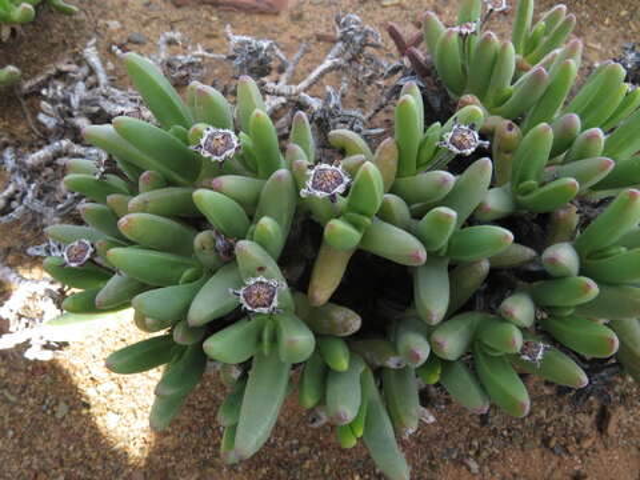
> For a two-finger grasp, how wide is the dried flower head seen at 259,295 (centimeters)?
1.7 centimeters
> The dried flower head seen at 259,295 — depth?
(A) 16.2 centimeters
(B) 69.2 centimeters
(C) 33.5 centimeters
(C) 33.5 centimeters
